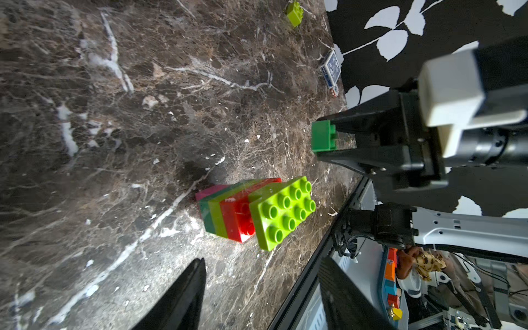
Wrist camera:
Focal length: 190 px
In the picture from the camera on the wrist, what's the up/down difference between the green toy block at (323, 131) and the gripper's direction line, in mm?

up 24

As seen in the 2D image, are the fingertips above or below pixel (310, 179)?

below

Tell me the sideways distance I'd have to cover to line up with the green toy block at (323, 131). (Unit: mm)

right 69

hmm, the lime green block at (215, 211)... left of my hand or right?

left

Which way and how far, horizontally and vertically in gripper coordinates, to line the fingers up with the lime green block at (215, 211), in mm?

left 38, down 23

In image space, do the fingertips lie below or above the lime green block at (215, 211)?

below

